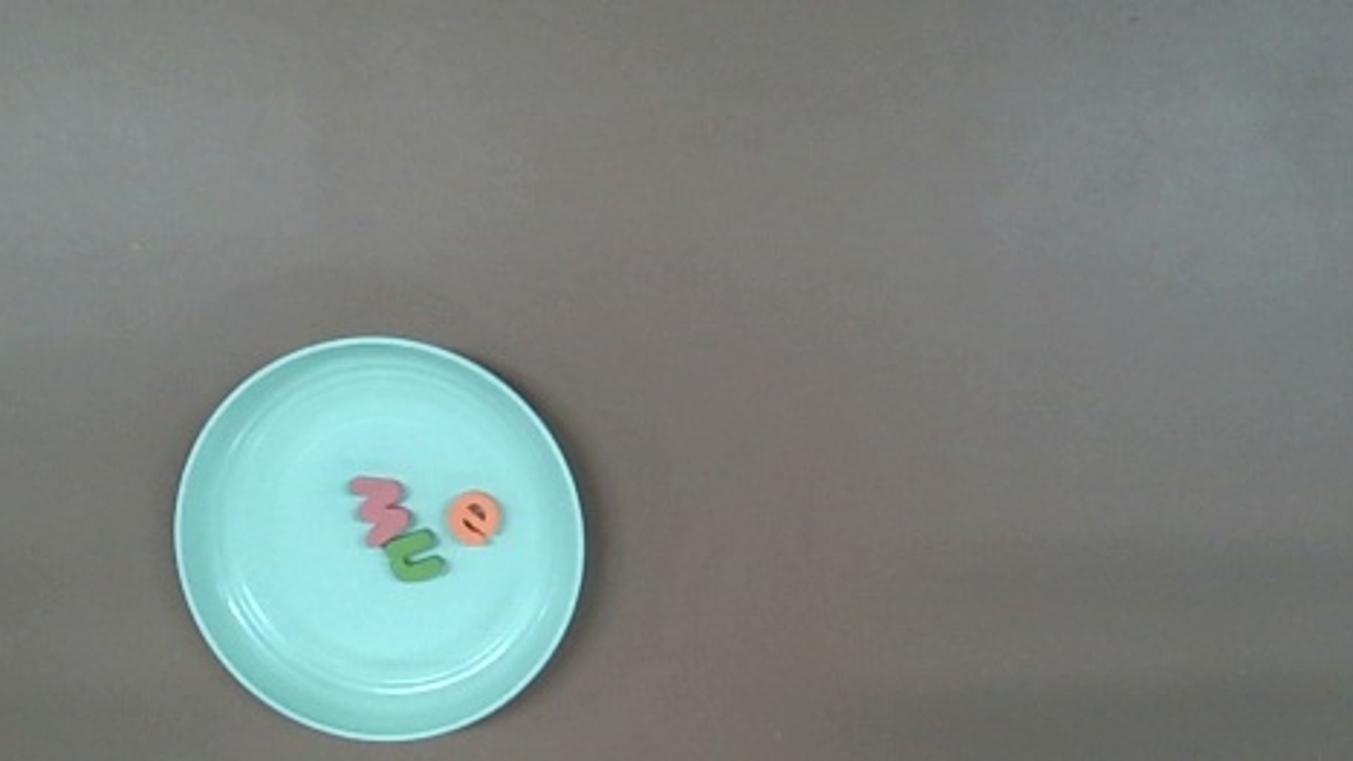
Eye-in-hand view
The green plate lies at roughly 562 mm from the camera.
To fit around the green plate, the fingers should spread 200 mm.
